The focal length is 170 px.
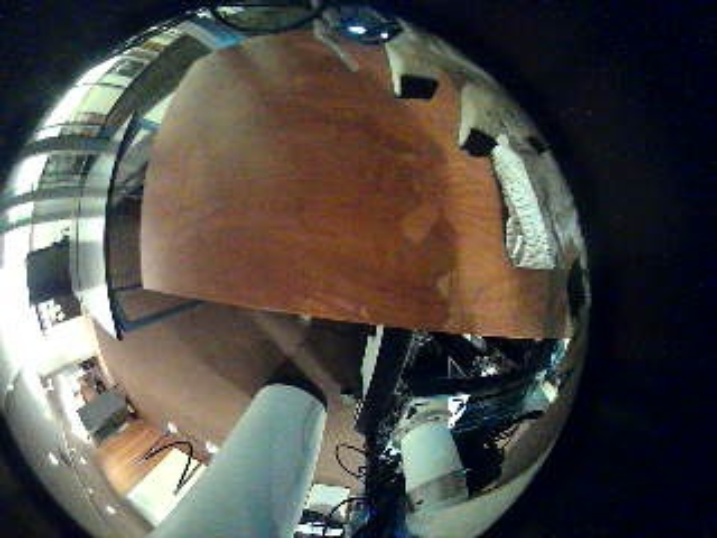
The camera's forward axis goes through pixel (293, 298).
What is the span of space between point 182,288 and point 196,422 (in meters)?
2.501

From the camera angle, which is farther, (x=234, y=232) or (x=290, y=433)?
(x=290, y=433)

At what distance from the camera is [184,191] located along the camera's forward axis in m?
0.174

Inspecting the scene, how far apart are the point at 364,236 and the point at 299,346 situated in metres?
0.925

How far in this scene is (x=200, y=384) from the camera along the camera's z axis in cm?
139.3

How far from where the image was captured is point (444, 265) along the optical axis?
11.8 cm

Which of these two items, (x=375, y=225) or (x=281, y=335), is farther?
(x=281, y=335)

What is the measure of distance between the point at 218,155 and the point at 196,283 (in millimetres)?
163

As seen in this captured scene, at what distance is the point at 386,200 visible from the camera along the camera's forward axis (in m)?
0.122

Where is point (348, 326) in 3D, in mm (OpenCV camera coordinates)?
(308, 153, 881)

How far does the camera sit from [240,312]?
1054 mm

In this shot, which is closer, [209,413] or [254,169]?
[254,169]

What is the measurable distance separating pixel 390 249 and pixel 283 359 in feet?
3.372

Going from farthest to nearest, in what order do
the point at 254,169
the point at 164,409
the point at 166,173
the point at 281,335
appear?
the point at 164,409, the point at 281,335, the point at 166,173, the point at 254,169

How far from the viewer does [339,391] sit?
0.993m

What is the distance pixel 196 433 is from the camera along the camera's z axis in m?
1.840

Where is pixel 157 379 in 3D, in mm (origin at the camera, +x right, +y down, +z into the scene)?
(-1787, 1093, 1712)

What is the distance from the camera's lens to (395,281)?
13.5 centimetres

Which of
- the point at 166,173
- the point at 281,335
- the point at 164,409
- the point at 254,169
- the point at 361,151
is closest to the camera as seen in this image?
the point at 361,151

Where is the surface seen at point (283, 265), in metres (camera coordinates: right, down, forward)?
(-0.008, -0.032, 0.161)

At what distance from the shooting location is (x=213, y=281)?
188 millimetres

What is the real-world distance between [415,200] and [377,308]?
0.347ft

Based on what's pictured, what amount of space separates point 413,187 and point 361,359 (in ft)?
3.158
